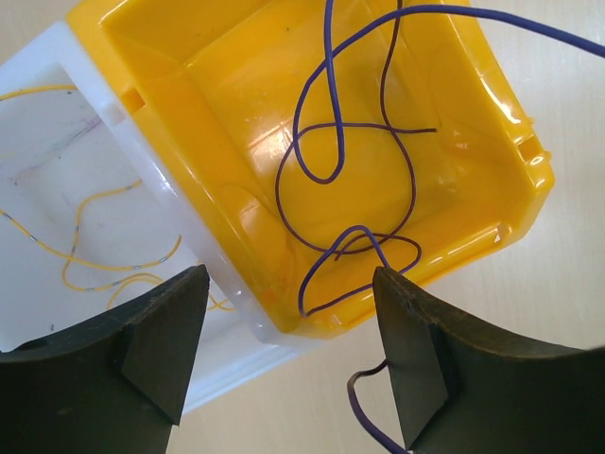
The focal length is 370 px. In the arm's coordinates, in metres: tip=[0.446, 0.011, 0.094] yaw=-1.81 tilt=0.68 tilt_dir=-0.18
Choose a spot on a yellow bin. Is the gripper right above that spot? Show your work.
Yellow bin: pixel (209, 75)
Where the gripper would land: (301, 234)
Offset right in the image ≈ -0.048 m
Offset up in the image ≈ 0.088 m
Image right, in the arm's axes = (cos(yaw), sin(yaw)) = (cos(-1.81), sin(-1.81)) = (-0.237, -0.972)
Image up, in the arm's axes = (-sin(yaw), cos(yaw)) = (0.972, -0.237)
Move = offset right · image right + offset up · image up = -0.048 · (-0.237, -0.972) + 0.088 · (0.972, -0.237) = (0.097, 0.026) m
Target = tip + move = (0.446, 0.011) + (0.097, 0.026) = (0.543, 0.037) m
Distance to move = √(0.097² + 0.026²) = 0.100 m
Lined up (within 0.02 m)? 0.100 ≥ 0.02, so no
